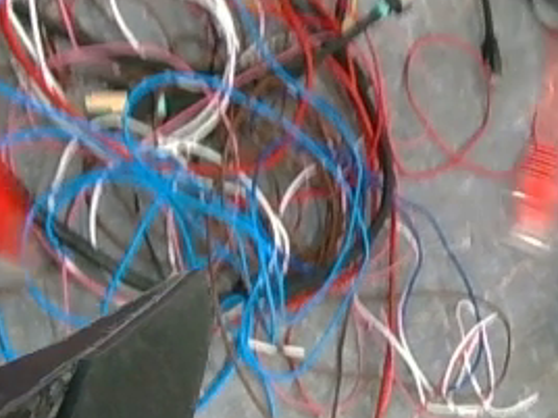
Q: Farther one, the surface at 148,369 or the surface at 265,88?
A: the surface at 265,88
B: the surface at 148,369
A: A
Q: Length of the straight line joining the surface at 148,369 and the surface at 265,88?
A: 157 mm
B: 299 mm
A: B
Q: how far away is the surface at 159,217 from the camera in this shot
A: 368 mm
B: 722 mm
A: A
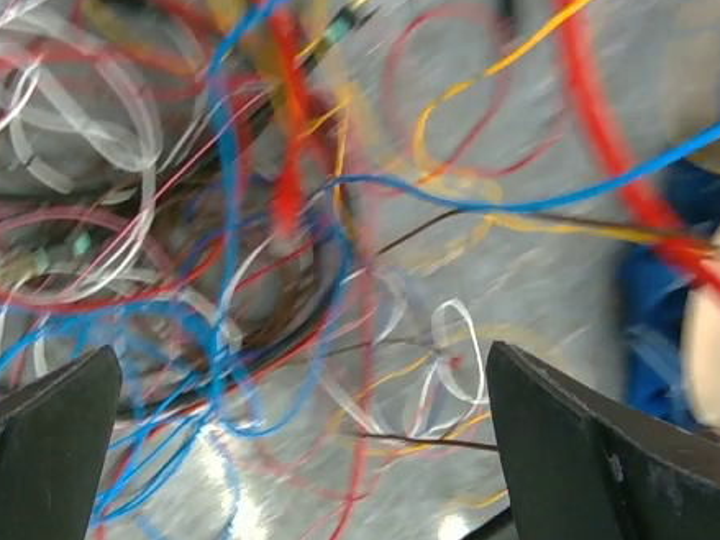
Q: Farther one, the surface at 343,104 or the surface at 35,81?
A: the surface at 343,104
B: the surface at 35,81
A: A
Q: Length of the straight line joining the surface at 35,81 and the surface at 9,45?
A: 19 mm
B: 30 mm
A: A
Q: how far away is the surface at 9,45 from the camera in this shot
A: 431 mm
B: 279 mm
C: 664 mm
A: B
